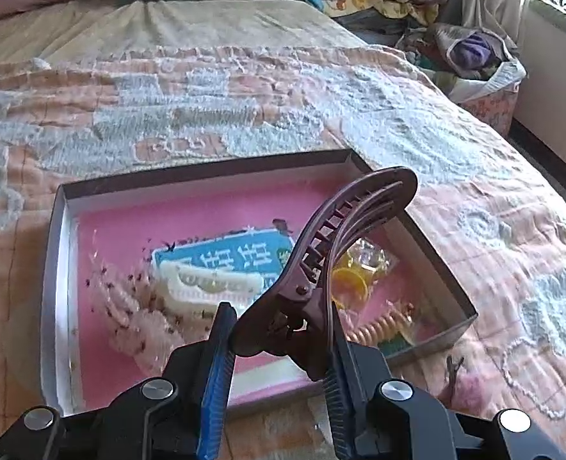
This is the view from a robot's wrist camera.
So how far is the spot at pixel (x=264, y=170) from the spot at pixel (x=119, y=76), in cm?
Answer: 33.7
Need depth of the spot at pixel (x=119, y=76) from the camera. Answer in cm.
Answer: 54.7
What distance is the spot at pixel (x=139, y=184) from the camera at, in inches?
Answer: 13.7
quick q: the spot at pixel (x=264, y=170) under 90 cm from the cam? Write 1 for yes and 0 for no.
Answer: 1
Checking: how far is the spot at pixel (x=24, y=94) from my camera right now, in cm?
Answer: 47.9
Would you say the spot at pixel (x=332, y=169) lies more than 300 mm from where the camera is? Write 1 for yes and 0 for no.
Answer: 1
